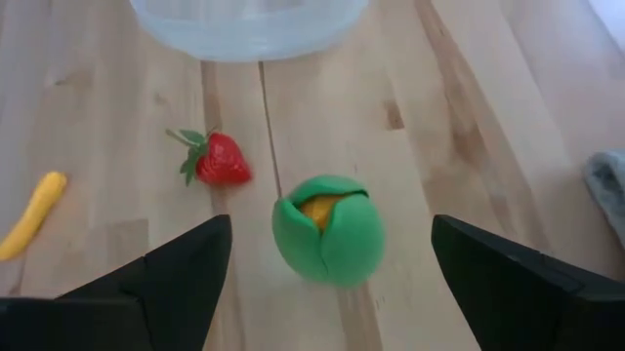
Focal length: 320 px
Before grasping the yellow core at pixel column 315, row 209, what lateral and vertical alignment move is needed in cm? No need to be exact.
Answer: Shift it 1 cm left and 1 cm up.
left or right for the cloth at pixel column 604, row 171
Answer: Right!
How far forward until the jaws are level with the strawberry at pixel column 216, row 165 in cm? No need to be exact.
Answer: 8 cm.
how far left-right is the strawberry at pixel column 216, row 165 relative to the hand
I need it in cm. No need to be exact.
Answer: It's 6 cm left.
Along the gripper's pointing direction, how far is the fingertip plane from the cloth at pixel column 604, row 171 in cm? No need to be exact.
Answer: 7 cm forward.
